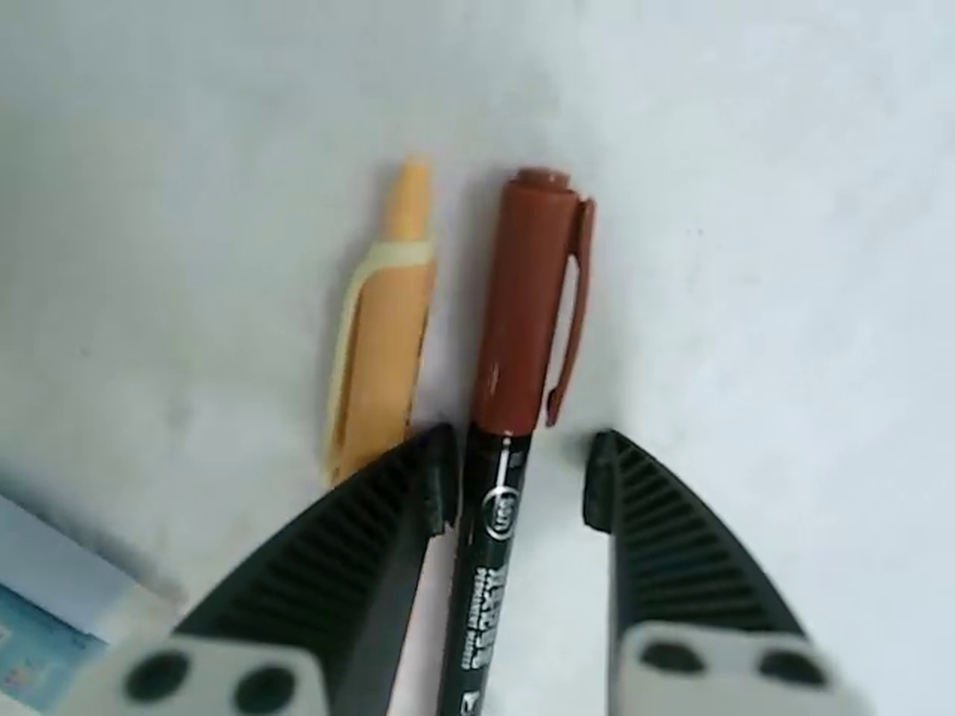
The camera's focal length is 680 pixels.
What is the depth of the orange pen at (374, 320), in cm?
13.6
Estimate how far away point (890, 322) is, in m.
0.137
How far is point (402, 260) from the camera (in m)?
0.125
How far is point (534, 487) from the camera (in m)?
0.152
